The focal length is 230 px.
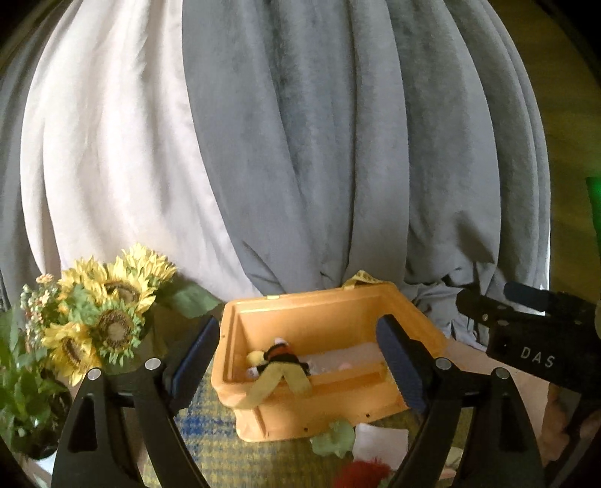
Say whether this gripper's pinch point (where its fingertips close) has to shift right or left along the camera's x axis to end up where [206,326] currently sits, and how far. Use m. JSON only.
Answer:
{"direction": "left", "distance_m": 0.042}

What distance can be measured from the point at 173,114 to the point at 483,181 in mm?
550

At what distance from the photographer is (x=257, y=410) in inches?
8.98

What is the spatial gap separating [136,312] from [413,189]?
491mm

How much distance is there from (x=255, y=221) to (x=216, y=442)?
34.7cm

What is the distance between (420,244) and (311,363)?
1.055ft

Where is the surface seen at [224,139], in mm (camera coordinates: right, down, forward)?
(-108, -171, 299)

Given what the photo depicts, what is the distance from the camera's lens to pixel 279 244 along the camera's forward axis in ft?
1.186

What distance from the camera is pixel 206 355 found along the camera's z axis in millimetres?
92

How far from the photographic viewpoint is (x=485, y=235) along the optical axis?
32.2 centimetres

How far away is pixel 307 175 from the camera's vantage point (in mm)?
328

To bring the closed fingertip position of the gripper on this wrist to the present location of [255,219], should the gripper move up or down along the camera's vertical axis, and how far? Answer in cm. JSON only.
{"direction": "up", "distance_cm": 8.9}

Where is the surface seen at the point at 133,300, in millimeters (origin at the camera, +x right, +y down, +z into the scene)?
(-209, 58, 236)

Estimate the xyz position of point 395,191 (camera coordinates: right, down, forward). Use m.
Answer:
(0.154, -0.100, 0.332)

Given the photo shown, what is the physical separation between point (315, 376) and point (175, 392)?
0.185m

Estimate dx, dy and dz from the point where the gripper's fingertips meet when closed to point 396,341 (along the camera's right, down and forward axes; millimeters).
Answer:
(42, 2, -44)

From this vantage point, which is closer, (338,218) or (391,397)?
(391,397)

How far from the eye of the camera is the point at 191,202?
1.206 ft

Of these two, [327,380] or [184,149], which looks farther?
[184,149]

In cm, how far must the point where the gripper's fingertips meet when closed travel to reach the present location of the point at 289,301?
25.0

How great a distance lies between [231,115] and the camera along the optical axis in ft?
0.913

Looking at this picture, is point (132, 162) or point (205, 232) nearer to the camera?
point (132, 162)

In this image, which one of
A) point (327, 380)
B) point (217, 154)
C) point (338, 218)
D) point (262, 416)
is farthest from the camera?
point (338, 218)

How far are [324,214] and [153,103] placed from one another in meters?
0.351

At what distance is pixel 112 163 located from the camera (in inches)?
10.81

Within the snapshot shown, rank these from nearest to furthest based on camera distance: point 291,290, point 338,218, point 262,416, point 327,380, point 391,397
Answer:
point 327,380 → point 262,416 → point 391,397 → point 338,218 → point 291,290

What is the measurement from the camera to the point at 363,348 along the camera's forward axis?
42.2 cm
